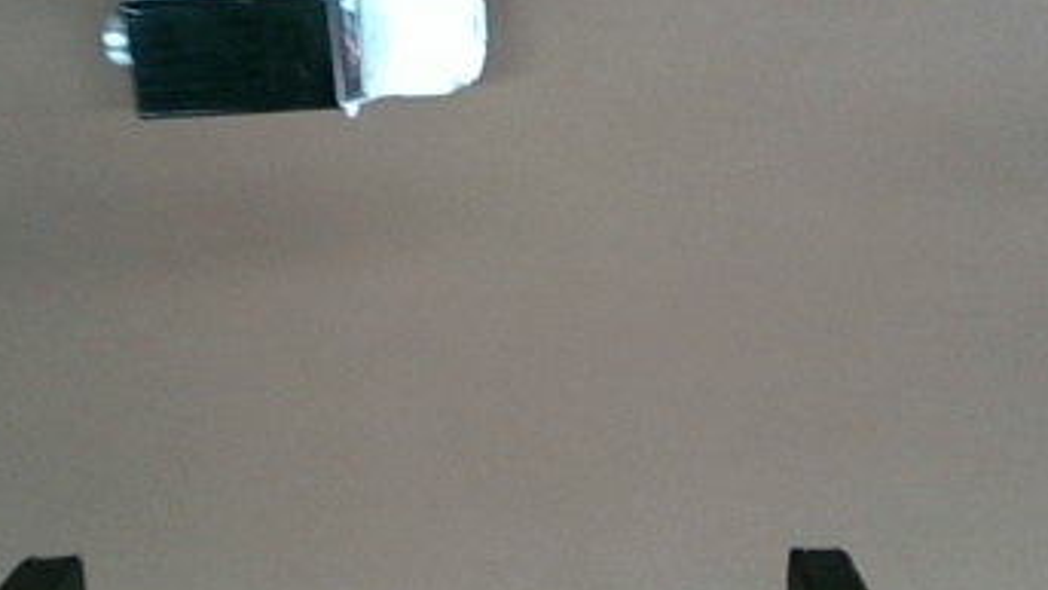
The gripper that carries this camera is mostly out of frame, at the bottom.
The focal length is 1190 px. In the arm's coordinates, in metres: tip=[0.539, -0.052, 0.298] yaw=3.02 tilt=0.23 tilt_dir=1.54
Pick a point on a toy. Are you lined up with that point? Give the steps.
Toy: pixel (304, 38)
Spot straight below the gripper: (472, 53)
Error right in the image ≈ -0.057 m
Error up in the image ≈ 0.013 m
Image right, in the arm's axes = (cos(yaw), sin(yaw)) = (cos(3.02), sin(3.02)) = (-0.993, 0.121)
Image up, in the arm's axes = (-sin(yaw), cos(yaw)) = (-0.121, -0.993)
Move = error right * image right + error up * image up = -0.057 * (-0.993, 0.121) + 0.013 * (-0.121, -0.993) = (0.055, -0.020) m
Target = tip + move = (0.539, -0.052) + (0.055, -0.020) = (0.594, -0.072) m
Length of the move = sqrt(0.055^2 + (-0.020)^2) = 0.059 m
Lined up (within 0.02 m)? 0.059 >= 0.02, so no
